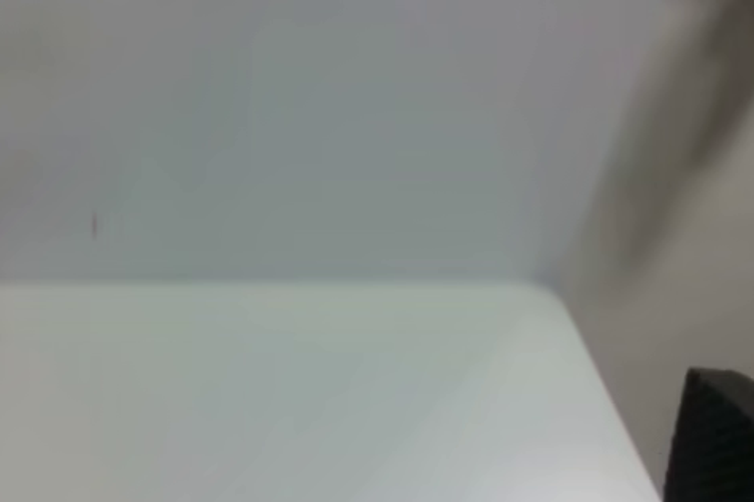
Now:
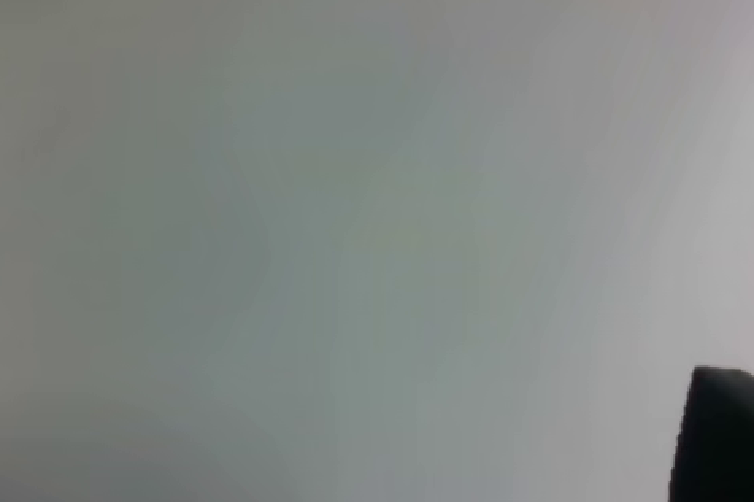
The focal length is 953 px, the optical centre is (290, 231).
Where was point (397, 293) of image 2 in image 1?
out of view
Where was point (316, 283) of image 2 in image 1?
out of view
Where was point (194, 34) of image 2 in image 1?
out of view
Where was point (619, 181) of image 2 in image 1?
out of view
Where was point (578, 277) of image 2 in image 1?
out of view
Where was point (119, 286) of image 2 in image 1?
out of view
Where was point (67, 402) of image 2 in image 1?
out of view
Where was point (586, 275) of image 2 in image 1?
out of view
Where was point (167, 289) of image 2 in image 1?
out of view
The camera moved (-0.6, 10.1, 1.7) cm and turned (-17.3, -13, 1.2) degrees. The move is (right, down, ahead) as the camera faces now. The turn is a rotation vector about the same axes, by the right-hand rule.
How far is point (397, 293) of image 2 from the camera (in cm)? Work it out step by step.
Match in image 1: out of view, so can't triangulate
Depth ≈ 38.6 cm
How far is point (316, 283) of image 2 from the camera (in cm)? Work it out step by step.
Match in image 1: out of view, so can't triangulate
Depth ≈ 39.3 cm
